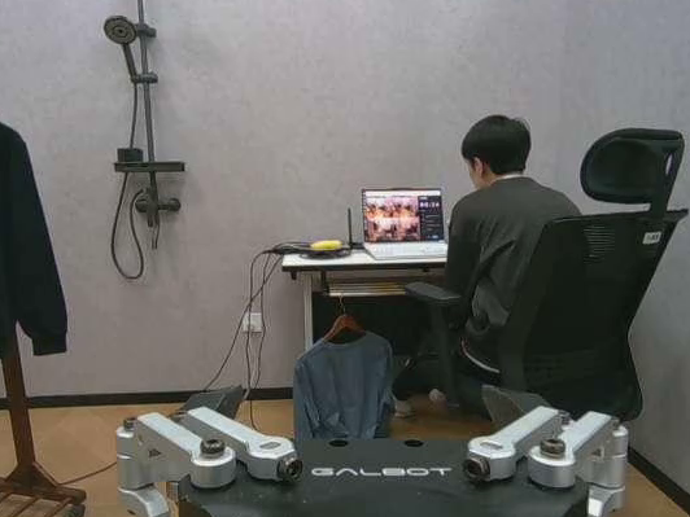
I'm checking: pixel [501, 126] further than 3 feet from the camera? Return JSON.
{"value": true}
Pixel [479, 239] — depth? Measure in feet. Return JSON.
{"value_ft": 4.7}
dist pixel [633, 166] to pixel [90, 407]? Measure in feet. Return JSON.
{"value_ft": 7.8}
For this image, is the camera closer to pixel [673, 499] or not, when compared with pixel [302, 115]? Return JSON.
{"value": true}
